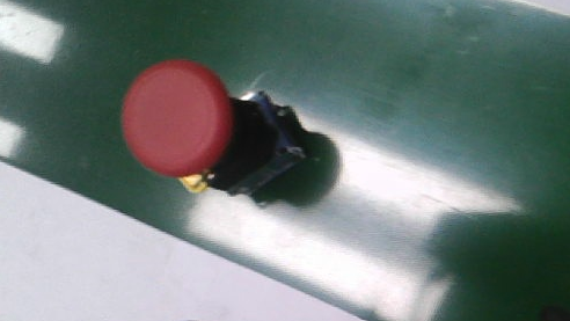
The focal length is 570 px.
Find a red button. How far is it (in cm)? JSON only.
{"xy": [176, 114], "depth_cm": 14.9}
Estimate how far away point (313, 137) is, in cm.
24.9
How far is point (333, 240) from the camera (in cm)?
24.5
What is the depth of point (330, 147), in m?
0.25
